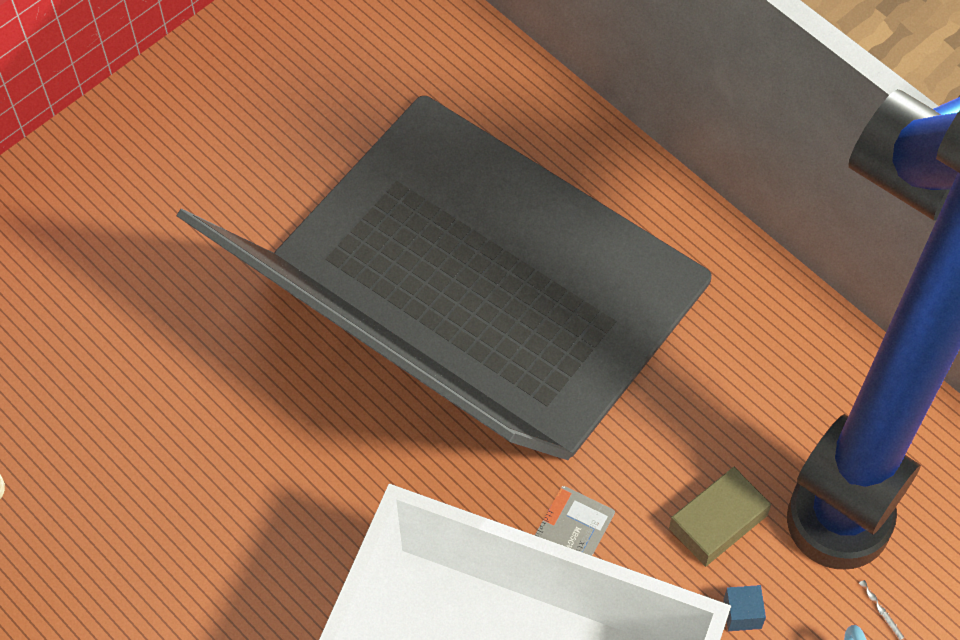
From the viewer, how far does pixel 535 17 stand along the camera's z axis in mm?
1912

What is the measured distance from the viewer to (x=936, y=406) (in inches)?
68.66

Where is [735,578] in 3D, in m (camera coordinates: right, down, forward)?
(0.226, 0.228, 1.666)

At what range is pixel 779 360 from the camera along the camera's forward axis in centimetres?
176.8

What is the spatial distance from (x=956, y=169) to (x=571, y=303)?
595mm

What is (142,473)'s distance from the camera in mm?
1719

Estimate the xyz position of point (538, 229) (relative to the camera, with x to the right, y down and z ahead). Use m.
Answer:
(0.057, -0.088, 1.825)

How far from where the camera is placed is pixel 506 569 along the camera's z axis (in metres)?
1.618

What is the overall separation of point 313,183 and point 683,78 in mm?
381

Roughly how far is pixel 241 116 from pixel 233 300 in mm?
213

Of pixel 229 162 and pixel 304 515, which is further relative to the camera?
pixel 229 162

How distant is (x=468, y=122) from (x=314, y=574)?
49.3cm

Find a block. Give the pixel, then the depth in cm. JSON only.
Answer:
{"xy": [719, 516], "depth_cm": 166.2}

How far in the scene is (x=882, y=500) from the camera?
1.553 meters

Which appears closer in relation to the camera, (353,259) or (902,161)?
(902,161)

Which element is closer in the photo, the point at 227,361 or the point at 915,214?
the point at 915,214

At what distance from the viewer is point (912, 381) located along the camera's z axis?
1426 millimetres

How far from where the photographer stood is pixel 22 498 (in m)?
1.708
